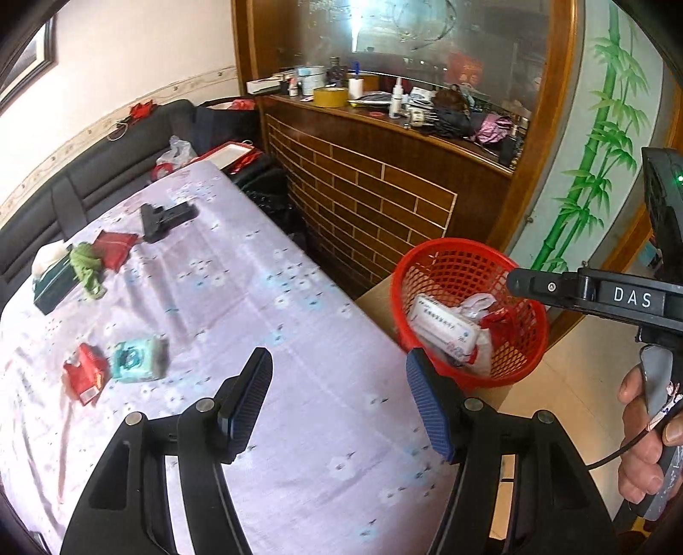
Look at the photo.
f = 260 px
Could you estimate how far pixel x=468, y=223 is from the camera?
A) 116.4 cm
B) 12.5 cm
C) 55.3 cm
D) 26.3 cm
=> C
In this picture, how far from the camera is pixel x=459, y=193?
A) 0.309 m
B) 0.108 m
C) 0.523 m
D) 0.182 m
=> C
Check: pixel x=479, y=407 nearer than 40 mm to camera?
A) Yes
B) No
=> B
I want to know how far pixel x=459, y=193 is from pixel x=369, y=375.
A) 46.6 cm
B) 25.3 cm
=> A
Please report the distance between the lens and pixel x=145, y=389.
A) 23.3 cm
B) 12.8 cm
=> A
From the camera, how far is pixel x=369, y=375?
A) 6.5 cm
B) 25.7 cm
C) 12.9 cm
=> B
